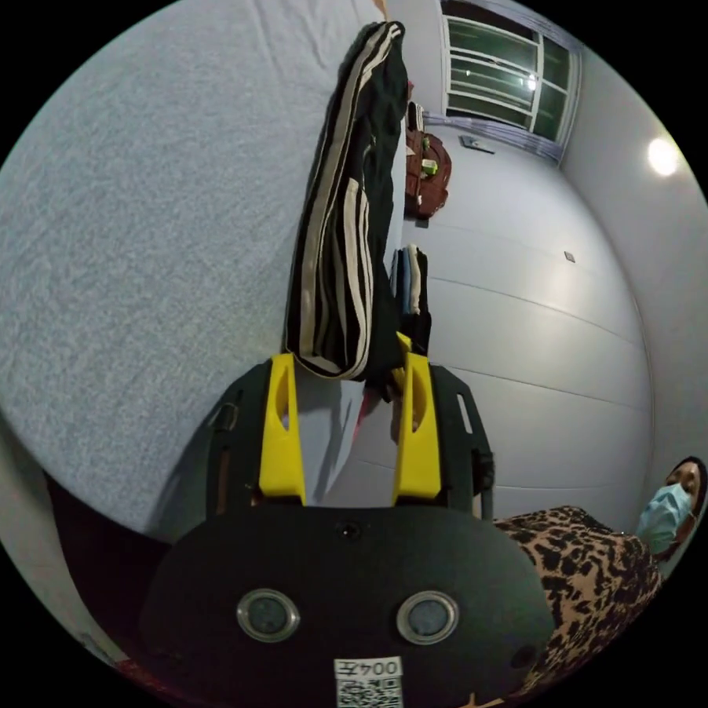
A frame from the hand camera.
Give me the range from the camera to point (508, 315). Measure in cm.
It's 114.3 centimeters away.
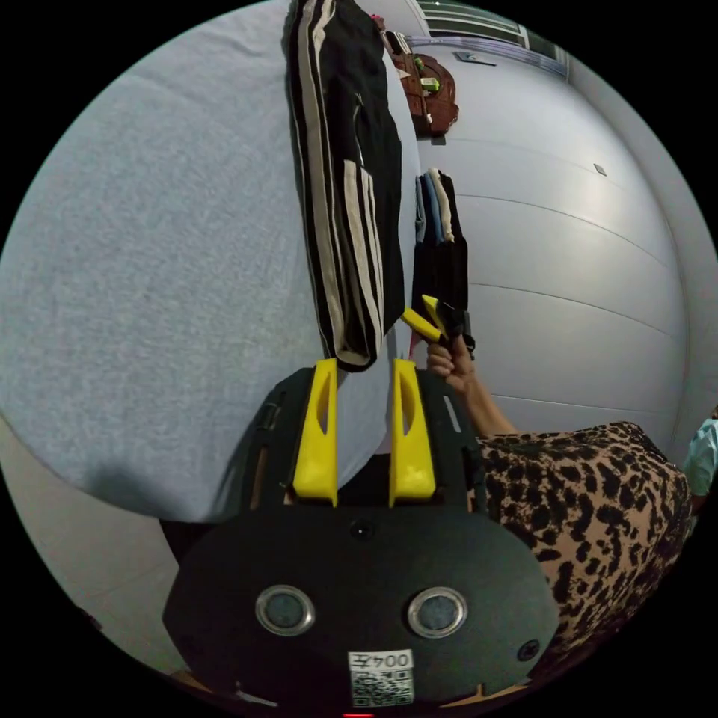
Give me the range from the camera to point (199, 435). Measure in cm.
It's 8.5 centimeters away.
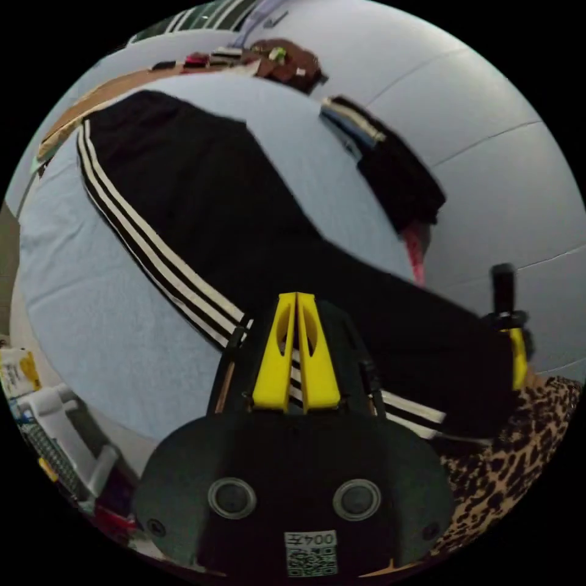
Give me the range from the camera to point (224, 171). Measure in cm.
It's 22.2 centimeters away.
